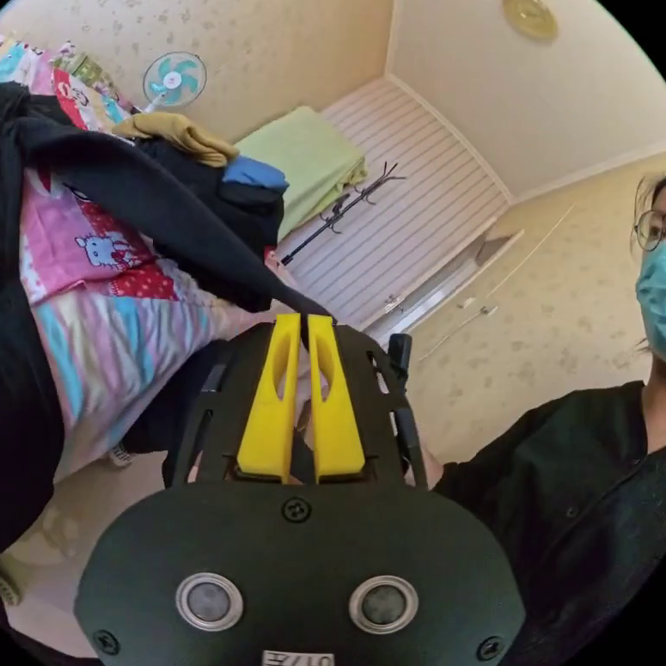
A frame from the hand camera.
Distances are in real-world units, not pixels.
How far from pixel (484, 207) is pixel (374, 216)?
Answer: Pixel (374, 216) and pixel (484, 207) are 1.29 m apart.
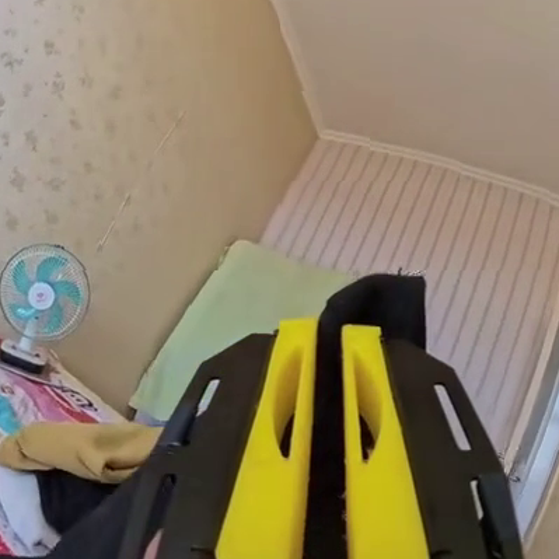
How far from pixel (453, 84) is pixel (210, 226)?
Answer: Pixel (210, 226) and pixel (453, 84) are 1.86 m apart.
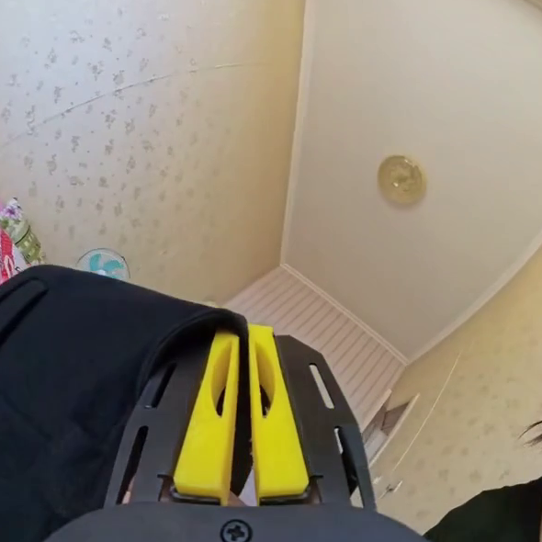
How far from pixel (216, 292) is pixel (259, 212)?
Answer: Pixel (259, 212) and pixel (216, 292) are 1.05 m apart.
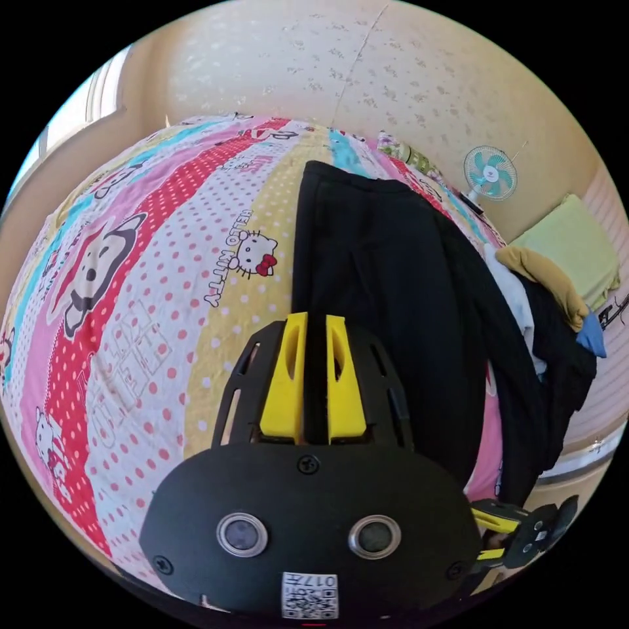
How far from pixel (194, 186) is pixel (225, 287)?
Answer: Pixel (225, 287) and pixel (194, 186) are 0.24 m apart.
